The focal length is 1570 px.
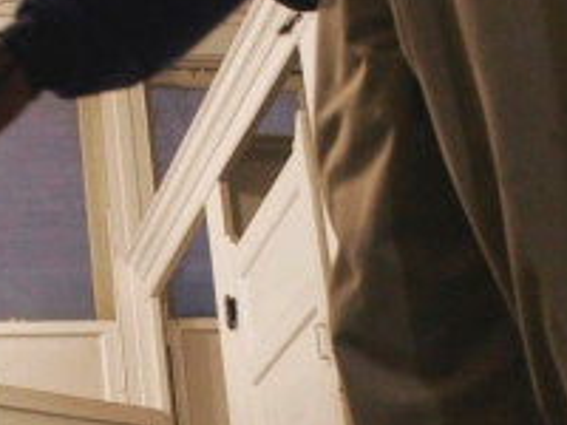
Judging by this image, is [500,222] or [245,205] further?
[245,205]

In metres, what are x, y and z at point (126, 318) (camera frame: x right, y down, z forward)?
(-0.54, 0.37, 5.38)

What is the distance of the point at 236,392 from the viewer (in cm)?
405

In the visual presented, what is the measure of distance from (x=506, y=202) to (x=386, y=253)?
185 mm

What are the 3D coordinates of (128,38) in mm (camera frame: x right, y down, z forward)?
(-126, -143, 1280)

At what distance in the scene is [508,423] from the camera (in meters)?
1.02

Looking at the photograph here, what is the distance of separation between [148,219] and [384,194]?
4.08 meters

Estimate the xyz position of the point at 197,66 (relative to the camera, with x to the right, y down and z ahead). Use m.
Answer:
(-0.32, -0.54, 5.82)

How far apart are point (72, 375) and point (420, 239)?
170 inches

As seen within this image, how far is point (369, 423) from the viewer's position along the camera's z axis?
1055mm

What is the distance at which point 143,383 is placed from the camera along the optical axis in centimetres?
530

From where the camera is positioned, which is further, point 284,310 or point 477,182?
point 284,310

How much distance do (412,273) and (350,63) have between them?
15 cm

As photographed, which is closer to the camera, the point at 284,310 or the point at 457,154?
the point at 457,154

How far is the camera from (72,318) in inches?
213

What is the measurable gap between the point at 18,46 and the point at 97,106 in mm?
4447

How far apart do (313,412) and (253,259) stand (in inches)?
22.9

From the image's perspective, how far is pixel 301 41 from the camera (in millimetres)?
3581

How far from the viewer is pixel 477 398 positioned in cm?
102

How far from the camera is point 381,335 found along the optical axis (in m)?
1.06

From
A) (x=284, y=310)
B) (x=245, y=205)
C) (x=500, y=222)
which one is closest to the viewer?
(x=500, y=222)

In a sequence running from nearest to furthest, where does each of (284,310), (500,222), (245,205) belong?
(500,222) < (284,310) < (245,205)

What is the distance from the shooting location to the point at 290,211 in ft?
11.9
